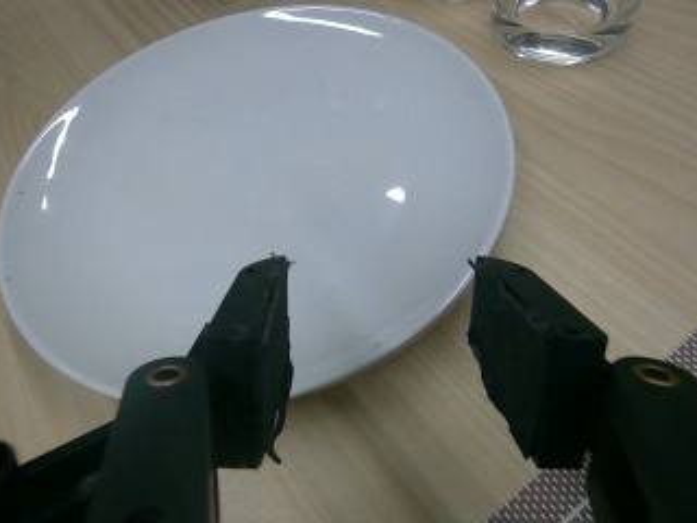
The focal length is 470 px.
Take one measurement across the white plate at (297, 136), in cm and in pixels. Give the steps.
True span ≈ 19.4 cm
Edges: (2, 203), (507, 197)
Span in pixels = √((507 − 2)² + (203 − 197)²) = 505 px
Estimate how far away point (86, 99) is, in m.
0.22
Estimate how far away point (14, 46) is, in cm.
30.5
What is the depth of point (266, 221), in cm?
19.3
